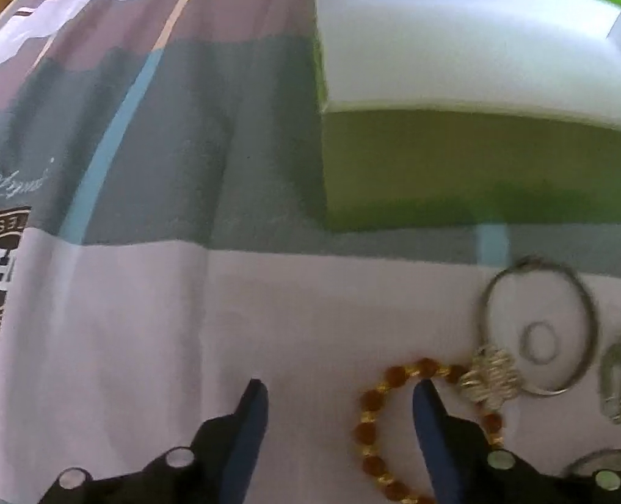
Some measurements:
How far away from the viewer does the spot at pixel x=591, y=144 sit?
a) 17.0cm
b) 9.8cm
b) 9.8cm
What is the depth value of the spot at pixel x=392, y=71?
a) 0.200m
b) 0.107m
a) 0.200m
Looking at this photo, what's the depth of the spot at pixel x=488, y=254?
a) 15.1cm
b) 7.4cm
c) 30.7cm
a) 15.1cm
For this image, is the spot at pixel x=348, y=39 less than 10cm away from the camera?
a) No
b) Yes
a) No
